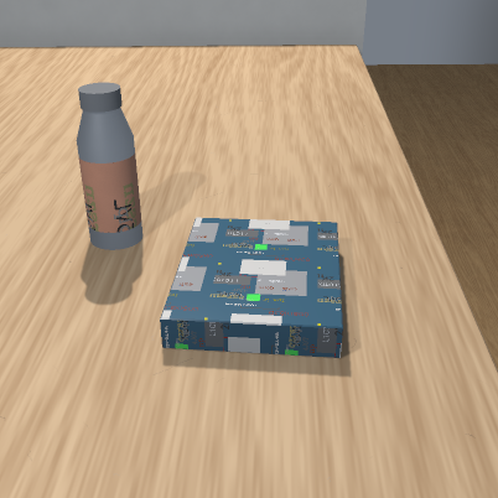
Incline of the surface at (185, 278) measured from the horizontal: 0°
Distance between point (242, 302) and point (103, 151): 161 mm
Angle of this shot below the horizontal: 28°
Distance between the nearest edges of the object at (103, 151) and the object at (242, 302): 45 mm
